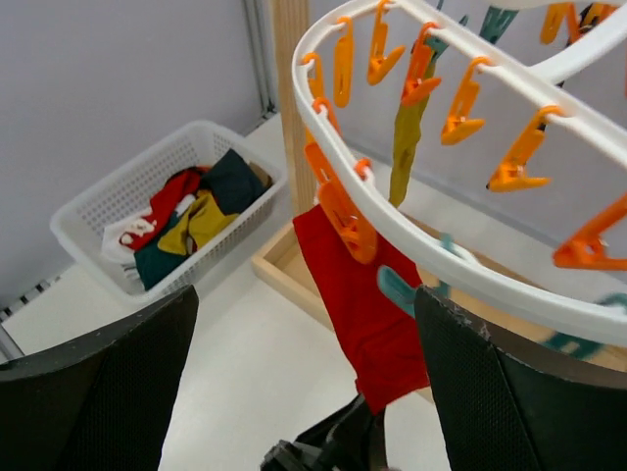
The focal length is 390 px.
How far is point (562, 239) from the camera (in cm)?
69.5
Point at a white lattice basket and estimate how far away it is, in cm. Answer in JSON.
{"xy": [122, 193], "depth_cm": 70.8}
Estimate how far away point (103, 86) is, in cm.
65.7
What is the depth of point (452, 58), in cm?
60.2
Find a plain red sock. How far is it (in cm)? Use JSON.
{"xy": [377, 336], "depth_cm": 25.2}
